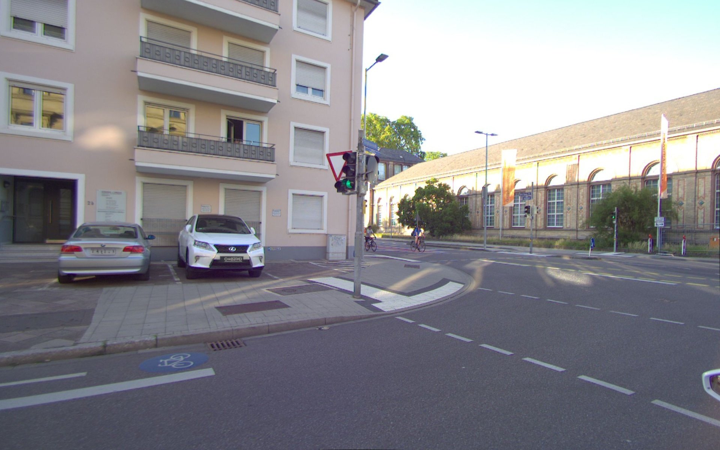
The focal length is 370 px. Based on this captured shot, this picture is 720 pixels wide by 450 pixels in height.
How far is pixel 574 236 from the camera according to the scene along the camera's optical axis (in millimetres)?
33635

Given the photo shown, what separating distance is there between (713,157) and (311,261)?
34.3 m

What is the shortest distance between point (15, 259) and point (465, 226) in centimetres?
4656

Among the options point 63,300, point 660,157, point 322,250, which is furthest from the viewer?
point 660,157

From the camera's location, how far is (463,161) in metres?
57.5

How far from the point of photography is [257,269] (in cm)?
1002

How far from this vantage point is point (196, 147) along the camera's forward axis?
1230 cm

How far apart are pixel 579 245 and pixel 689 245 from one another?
299 inches

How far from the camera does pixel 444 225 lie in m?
50.0

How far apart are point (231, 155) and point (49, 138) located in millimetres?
5226

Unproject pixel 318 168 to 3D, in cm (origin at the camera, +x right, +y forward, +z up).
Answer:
(-191, 1576, 244)

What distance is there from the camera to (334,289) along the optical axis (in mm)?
8718

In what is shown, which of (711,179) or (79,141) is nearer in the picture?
(79,141)

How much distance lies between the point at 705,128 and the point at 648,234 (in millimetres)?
9122

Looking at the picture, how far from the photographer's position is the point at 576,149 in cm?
3879

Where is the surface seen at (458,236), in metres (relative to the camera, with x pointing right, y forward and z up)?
(12.11, 46.61, -1.10)

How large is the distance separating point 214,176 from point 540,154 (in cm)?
3931

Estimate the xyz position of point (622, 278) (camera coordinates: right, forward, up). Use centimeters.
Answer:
(848, 1206, -158)

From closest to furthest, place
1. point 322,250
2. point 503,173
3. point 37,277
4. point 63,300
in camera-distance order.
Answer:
1. point 63,300
2. point 37,277
3. point 322,250
4. point 503,173

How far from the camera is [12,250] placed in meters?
11.3

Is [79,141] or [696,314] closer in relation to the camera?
[696,314]

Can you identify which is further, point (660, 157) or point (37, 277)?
point (660, 157)

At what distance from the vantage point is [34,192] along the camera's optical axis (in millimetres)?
12623
